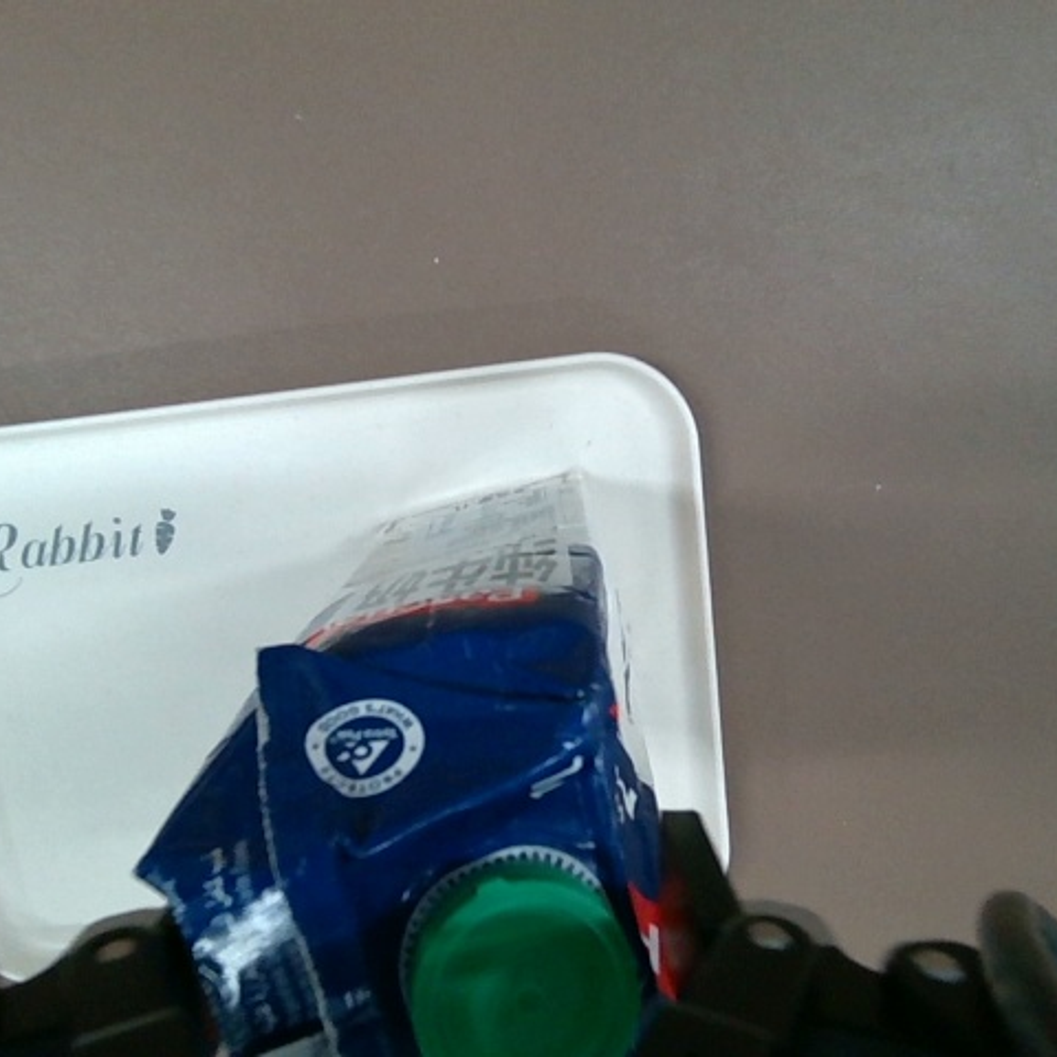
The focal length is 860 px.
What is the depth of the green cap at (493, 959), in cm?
11.2
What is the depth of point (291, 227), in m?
0.29
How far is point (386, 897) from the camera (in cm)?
11.2
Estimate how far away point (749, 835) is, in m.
0.33
